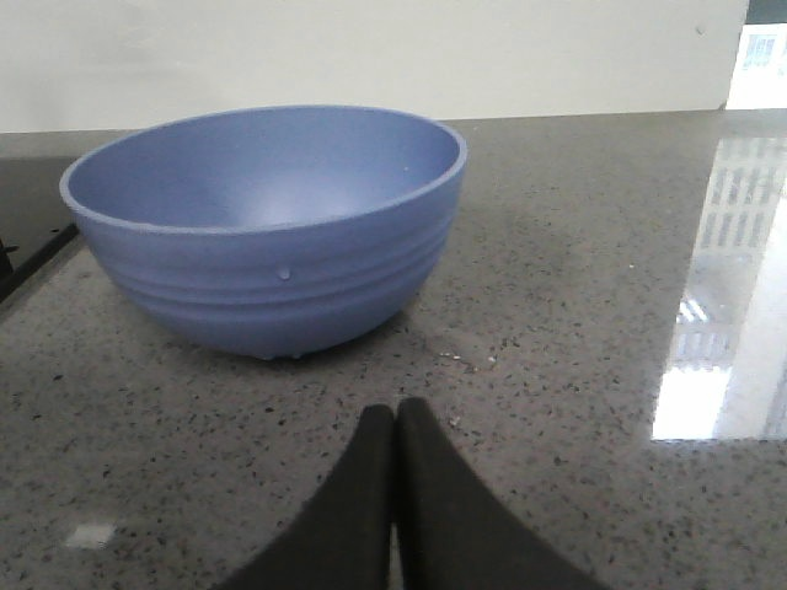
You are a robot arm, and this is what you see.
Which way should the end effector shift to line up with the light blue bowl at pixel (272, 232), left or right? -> I'd say left.
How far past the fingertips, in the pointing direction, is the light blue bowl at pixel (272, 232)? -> Approx. 2.6 inches.
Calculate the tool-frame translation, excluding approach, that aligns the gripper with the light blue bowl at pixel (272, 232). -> It's 1.4 inches left and 1.0 inches up.
